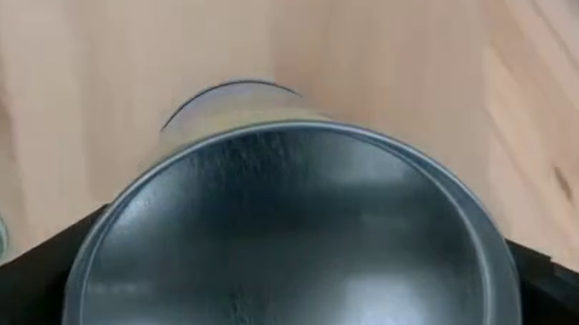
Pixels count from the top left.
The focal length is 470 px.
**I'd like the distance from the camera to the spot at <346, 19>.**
18.6 centimeters

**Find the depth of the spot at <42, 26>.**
18.2 centimeters

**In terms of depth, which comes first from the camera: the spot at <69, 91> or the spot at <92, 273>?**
the spot at <92, 273>

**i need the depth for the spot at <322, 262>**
7.0 centimeters

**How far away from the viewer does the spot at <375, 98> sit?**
19.2 centimeters

